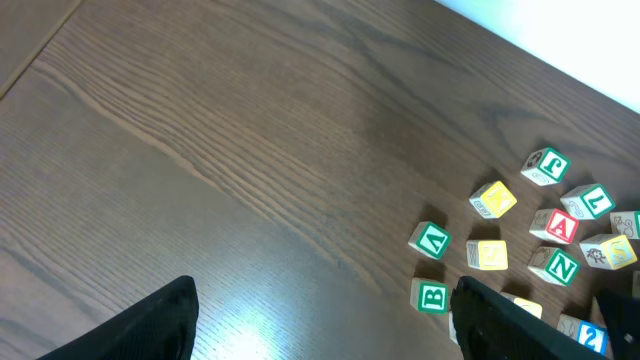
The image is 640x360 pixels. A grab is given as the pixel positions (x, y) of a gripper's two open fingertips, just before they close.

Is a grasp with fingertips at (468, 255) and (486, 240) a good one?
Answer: No

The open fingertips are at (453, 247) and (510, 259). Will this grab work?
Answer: Yes

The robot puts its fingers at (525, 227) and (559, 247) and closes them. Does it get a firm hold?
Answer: No

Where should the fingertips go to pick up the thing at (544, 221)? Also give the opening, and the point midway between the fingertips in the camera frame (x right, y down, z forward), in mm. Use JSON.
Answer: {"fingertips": [[525, 203], [575, 239]], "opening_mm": 68, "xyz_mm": [262, 47, 370]}

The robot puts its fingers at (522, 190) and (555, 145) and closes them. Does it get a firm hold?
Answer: Yes

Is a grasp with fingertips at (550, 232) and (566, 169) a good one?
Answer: No

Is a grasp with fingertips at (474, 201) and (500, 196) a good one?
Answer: No

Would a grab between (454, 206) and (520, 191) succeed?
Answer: Yes

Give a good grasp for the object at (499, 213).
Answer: [[475, 182], [497, 219]]

